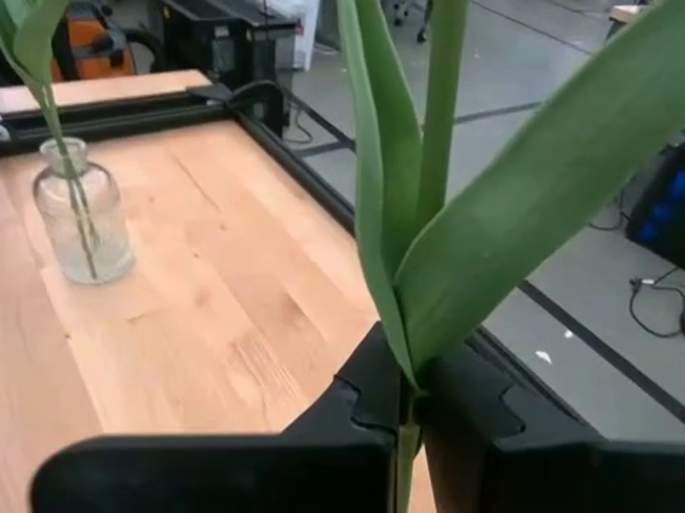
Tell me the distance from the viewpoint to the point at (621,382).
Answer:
151.2 centimetres
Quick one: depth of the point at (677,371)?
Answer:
158.1 centimetres
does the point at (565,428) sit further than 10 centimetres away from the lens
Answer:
No
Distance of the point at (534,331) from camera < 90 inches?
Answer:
Yes
